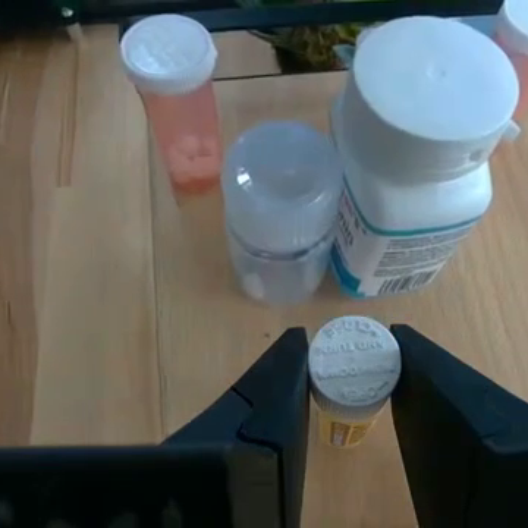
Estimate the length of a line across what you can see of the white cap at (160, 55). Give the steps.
Physical span ≈ 2.7 cm
Edges: (121, 55), (216, 55)
Span in pixels = 216 - 121 = 95 px
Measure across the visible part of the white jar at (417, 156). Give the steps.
Physical span ≈ 3.5 cm
Edges: (341, 156), (487, 156)
Span in pixels = 487 - 341 = 146 px
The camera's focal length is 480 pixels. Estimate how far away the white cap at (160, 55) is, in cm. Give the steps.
Depth = focal length * physical span / span in pixels = 480 * 2.7 / 95 = 13.6 cm
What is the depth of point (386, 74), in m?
0.11
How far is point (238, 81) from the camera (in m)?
0.21
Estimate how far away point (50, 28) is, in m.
0.41
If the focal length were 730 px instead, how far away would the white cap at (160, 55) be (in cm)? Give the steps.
Depth = focal length * physical span / span in pixels = 730 * 2.7 / 95 = 20.7 cm
